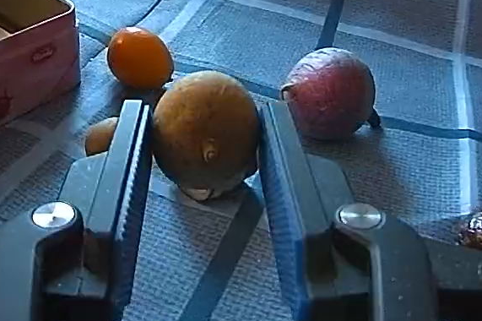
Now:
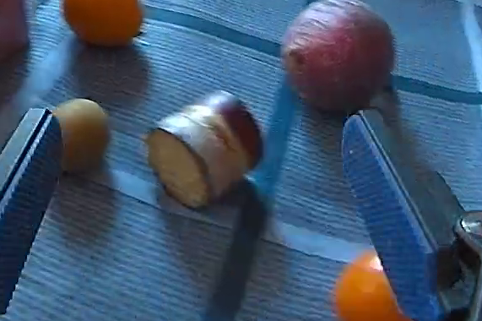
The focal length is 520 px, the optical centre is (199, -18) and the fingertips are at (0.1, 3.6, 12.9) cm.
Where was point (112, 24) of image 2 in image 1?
[148, 70]
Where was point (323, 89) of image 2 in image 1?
[311, 119]
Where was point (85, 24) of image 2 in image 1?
[126, 69]
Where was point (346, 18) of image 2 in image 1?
[330, 61]
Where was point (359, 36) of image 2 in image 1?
[340, 75]
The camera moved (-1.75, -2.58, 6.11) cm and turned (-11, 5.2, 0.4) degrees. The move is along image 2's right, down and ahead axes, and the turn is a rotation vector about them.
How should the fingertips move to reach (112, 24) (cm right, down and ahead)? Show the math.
Same point in image 1: (148, 70)
Lens distortion: small
Corrected for the turn = (148, 70) rotated by (11, -5.2, -0.4) degrees = (101, -30)
Shift in y = -30 - 24 = -54 px
Pixels from centre = -30 - (-18) = -12 px
Depth = (focal length * move down - pixels from centre * move ahead) / shift = (520 * (-2.58) - (-12) * 6.11) / (-54) = (-1341.6 - (-73.32)) / (-54) = -1268.28 / (-54) = 23.5 cm
Right of the camera = (x - centre x) * depth / focal length = (112 - 199) * 23.5 / 520 = -3.9 cm
Down from the camera = (y - centre y) * depth / focal length = (24 - (-18)) * 23.5 / 520 = 1.9 cm
Offset = (right, down, depth) - fingertips = (-3.9, 1.9, 23.5) - (0.1, 3.6, 12.9) = (-4.0, -1.7, 10.6) cm
Would closing now pinch that exact spot? no
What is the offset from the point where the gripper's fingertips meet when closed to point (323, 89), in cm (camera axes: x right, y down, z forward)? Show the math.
Same point in image 1: (311, 119)
Lens distortion: small
Corrected for the turn = (311, 119) rotated by (11, -5.2, -0.4) degrees = (260, 14)
Shift in y = 14 - 89 = -75 px
Pixels from centre = 14 - (-18) = 32 px
Depth = (focal length * move down - pixels from centre * move ahead) / shift = (520 * (-2.58) - 32 * 6.11) / (-75) = (-1341.6 - 195.52) / (-75) = -1537.12 / (-75) = 20.5 cm
Right of the camera: about 5.1 cm
Down from the camera: about 4.4 cm
Offset = (right, down, depth) - fingertips = (5.1, 4.4, 20.5) - (0.1, 3.6, 12.9) = (5.0, 0.8, 7.6) cm
Would closing now pinch that exact spot? no
